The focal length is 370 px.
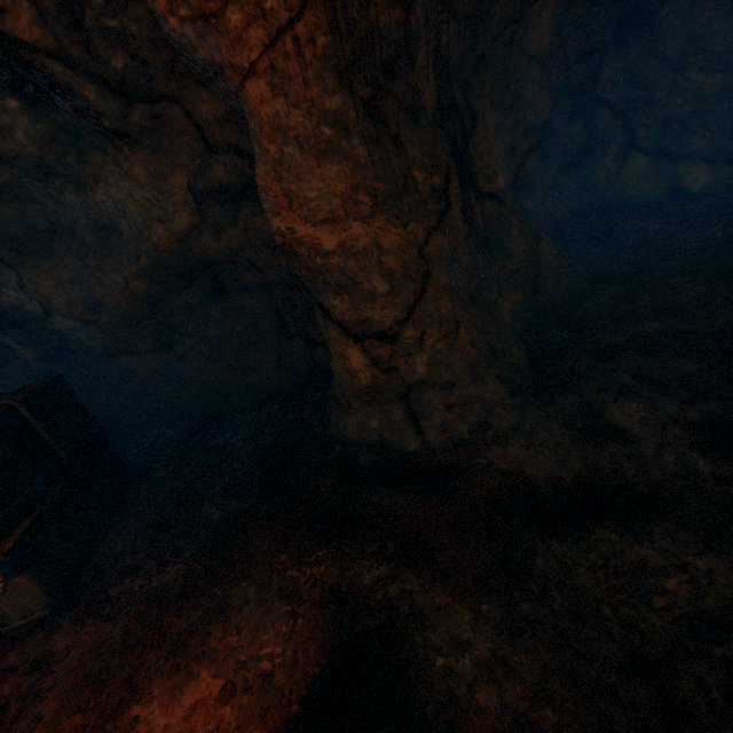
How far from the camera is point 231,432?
18.1ft

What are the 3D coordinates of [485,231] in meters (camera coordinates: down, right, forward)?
(-1.92, 1.69, 5.22)

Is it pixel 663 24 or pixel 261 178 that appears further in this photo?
pixel 663 24

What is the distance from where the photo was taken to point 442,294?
142 inches

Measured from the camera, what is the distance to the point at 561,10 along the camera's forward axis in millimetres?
5965

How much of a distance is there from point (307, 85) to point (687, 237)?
6.62 meters

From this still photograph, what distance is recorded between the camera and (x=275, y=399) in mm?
5883

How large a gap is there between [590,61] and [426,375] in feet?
28.0

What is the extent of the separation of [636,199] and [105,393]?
12.1 metres

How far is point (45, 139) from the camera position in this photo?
174 inches

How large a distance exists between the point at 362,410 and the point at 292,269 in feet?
5.68

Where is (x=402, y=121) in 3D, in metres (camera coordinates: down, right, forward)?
(-2.25, 0.33, 3.37)

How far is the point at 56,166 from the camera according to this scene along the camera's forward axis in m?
4.71

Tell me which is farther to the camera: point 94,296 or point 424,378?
point 94,296

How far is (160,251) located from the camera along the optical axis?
201 inches

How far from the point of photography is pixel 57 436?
13.8 ft

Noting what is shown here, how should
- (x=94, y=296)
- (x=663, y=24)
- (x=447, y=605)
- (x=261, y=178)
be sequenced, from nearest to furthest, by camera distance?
(x=447, y=605) < (x=261, y=178) < (x=94, y=296) < (x=663, y=24)

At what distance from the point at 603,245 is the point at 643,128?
11.6 ft

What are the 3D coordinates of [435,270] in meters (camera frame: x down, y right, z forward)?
(-0.96, 0.69, 3.67)

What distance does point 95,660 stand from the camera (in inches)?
111

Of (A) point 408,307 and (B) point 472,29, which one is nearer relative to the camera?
(A) point 408,307

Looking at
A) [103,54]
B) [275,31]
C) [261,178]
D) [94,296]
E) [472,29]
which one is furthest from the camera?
[94,296]

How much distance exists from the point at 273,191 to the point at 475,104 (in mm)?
3511
